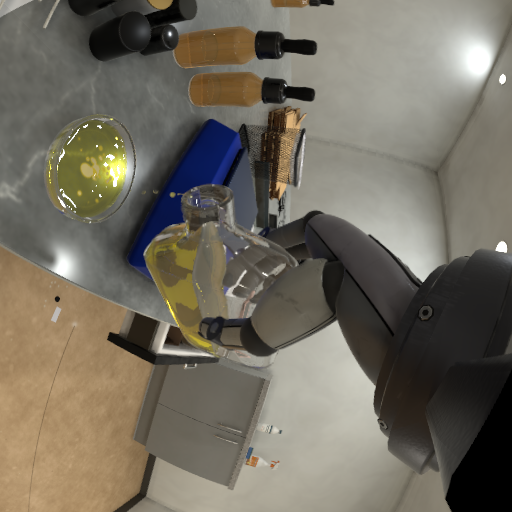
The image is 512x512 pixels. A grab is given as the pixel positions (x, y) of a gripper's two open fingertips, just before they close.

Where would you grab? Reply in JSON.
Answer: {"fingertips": [[84, 237], [97, 98]]}

